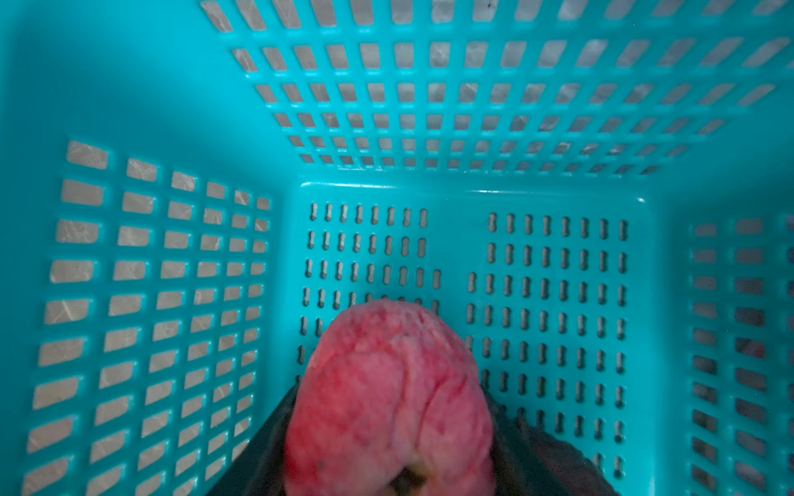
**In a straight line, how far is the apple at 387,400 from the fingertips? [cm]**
3.3

